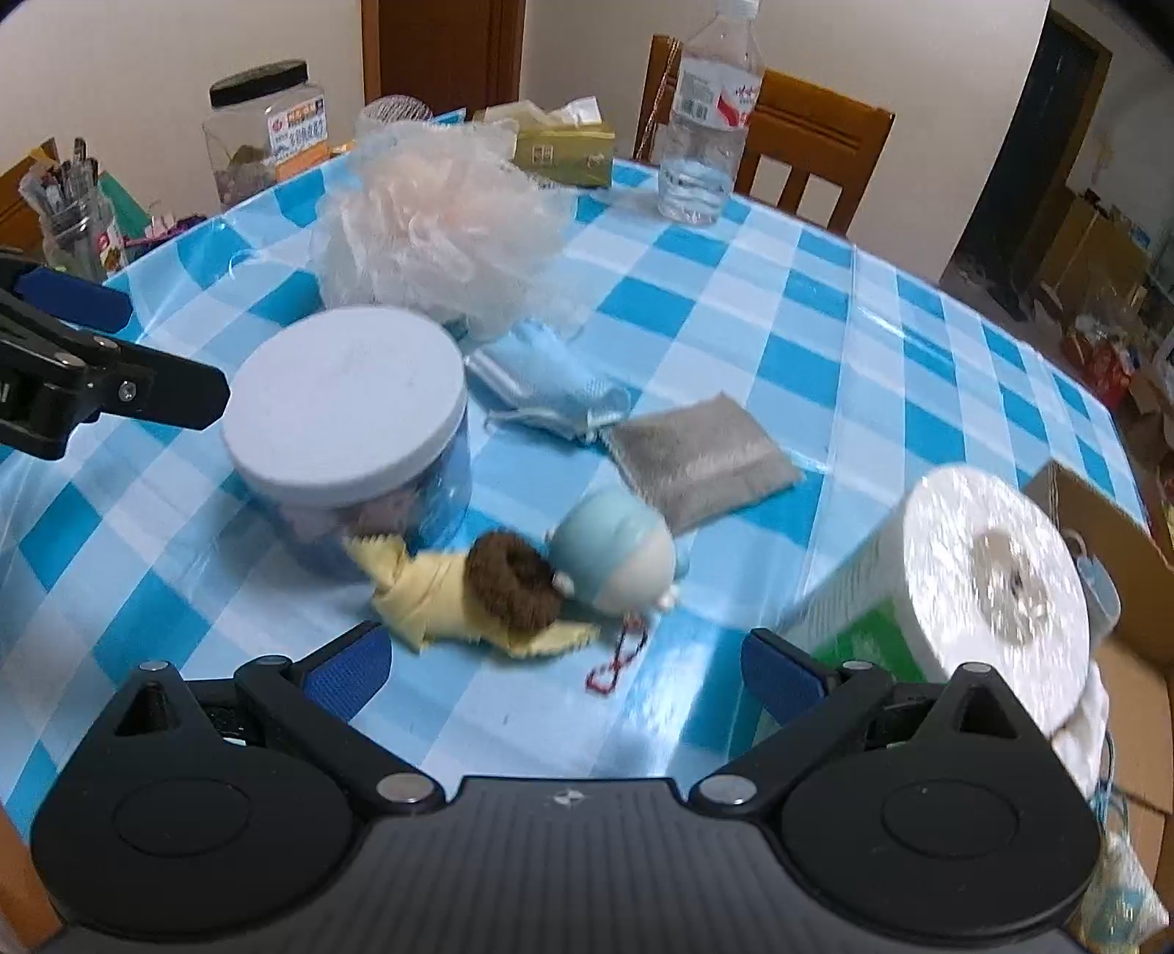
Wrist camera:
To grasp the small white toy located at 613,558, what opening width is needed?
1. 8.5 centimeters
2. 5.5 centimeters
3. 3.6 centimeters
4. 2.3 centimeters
2
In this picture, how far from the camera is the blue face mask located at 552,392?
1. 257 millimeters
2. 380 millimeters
1
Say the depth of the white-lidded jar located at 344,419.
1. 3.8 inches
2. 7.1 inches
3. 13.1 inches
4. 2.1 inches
2
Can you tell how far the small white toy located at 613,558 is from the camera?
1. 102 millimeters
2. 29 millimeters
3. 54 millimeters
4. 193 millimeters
4
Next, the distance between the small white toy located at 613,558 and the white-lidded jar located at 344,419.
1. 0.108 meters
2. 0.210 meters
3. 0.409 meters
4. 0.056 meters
1
